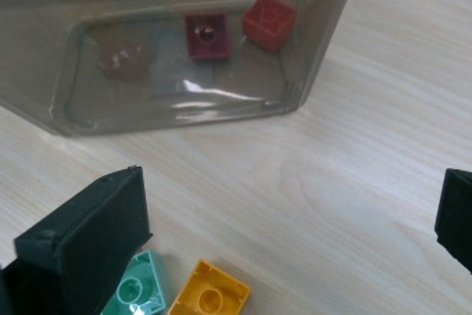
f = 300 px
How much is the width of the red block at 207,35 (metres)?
0.032 metres.

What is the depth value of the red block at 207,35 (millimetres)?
236 millimetres.

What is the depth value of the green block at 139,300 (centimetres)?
15.7 centimetres.

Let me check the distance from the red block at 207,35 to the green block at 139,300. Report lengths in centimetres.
18.9 centimetres.

